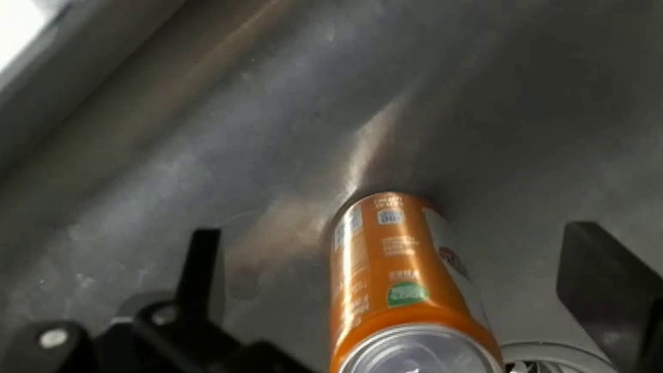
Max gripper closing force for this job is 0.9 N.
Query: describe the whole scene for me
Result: The camera looks down at a smooth grey surface with a few blurry reflections and a bright patch in the top left corner. A can with a shiny metal lid sits near the bottom centre, and part of a round, pale rim shows at the bottom edge to its right. Black gripper parts come in from the left and right sides.
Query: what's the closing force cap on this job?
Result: The closing force is capped at 0.9 N.
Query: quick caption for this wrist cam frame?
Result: An orange drink can stands on a dull grey metallic surface between the two dark fingers of a gripper.
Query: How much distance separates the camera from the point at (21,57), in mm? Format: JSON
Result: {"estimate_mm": 141}
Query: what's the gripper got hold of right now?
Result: Nothing, it's open.
